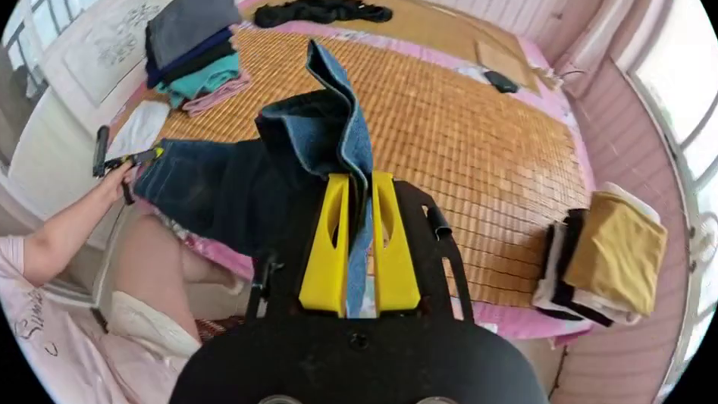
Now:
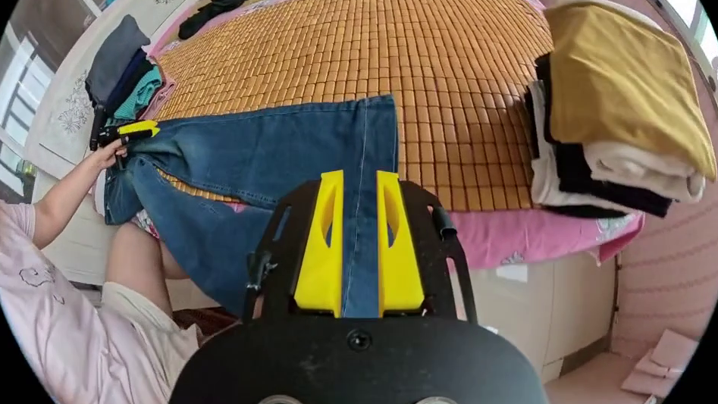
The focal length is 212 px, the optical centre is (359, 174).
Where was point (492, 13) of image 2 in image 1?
[544, 142]
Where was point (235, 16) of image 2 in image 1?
[325, 34]
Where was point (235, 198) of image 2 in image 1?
hidden
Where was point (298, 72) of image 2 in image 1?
[398, 147]
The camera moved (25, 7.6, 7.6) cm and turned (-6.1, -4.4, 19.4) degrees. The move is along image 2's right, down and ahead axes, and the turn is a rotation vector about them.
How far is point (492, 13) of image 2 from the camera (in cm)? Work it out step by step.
In image 1: (544, 142)
Lens distortion: too large to triangulate
Depth by eye ≈ 46.5 cm
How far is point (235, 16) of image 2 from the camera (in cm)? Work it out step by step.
In image 1: (325, 34)
Lens distortion: too large to triangulate
Depth by eye ≈ 70.7 cm
